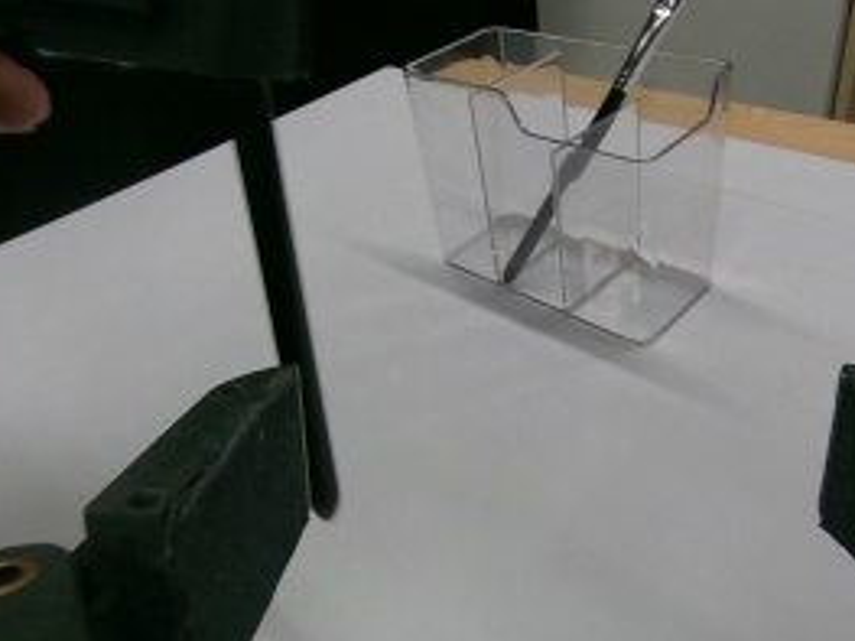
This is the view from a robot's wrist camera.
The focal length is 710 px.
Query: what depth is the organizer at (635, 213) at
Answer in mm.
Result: 258 mm
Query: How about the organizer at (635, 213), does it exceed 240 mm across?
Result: No
